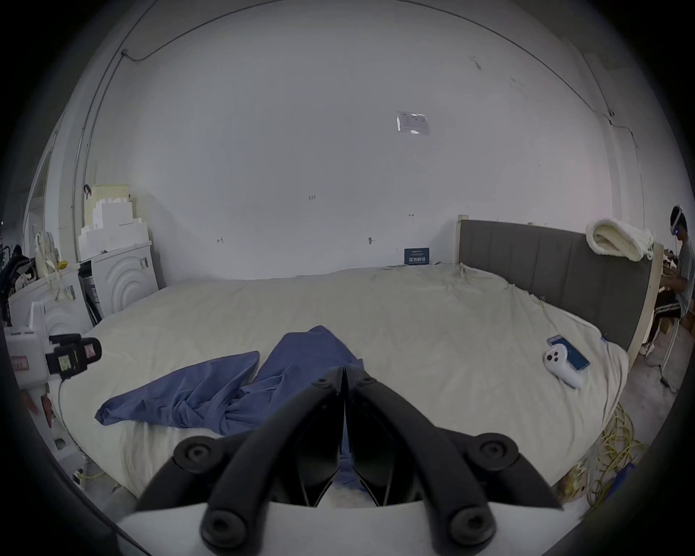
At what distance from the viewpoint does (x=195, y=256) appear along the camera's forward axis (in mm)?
1190

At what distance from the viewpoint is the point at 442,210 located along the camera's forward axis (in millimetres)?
1218

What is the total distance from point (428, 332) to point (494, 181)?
1.381m

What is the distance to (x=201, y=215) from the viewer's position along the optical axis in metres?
1.121

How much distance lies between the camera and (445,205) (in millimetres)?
1208

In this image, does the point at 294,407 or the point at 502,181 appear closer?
the point at 294,407

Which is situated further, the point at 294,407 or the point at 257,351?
the point at 257,351

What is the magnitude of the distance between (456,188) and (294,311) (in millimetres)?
1263

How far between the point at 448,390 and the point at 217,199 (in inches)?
58.75

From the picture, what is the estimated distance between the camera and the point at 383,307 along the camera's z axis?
705 mm

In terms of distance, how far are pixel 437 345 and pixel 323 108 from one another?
139.2cm

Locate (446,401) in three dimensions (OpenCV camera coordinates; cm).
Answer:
(18.2, 22.7, 30.9)

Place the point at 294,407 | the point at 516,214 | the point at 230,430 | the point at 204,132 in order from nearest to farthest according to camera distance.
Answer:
the point at 294,407
the point at 230,430
the point at 204,132
the point at 516,214

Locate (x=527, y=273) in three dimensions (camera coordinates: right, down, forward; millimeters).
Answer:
(723, -21, 623)

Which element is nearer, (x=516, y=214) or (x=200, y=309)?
(x=200, y=309)

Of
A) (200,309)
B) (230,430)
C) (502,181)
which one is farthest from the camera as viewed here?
(502,181)

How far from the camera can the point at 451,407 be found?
0.292 meters

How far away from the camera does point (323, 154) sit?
1085mm

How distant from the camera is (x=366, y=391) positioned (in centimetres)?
7.7

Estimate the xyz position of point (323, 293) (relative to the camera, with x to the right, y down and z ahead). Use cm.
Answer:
(-10.3, 6.5, 87.3)

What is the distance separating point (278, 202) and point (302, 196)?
0.149 metres

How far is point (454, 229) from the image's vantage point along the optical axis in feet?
4.121

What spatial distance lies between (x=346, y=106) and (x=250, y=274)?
1.248 metres
